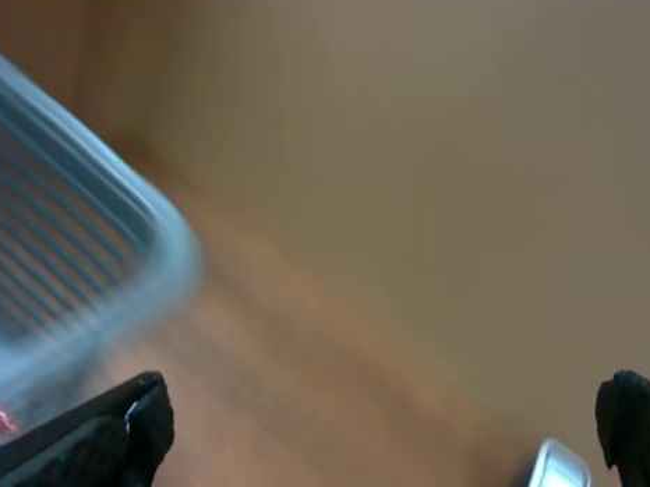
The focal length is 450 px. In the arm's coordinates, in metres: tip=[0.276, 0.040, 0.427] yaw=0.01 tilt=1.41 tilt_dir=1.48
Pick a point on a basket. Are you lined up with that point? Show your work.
Basket: at (73, 249)
Spot straight below the gripper: below the picture
Error right in the picture ≈ -0.143 m
Error up in the picture ≈ 0.219 m
Picture right, in the arm's axes = (cos(yaw), sin(yaw)) = (cos(0.01), sin(0.01)) = (1.000, 0.010)
Picture up, in the arm's axes = (-sin(yaw), cos(yaw)) = (-0.010, 1.000)
Move = error right × picture right + error up × picture up = -0.143 × (1.000, 0.010) + 0.219 × (-0.010, 1.000) = (-0.145, 0.218) m
Goal = tip + move = (0.276, 0.040) + (-0.145, 0.218) = (0.131, 0.258) m
Length of the move = √((-0.145)² + 0.218²) = 0.262 m
Lined up (within 0.02 m)? 0.262 ≥ 0.02, so no
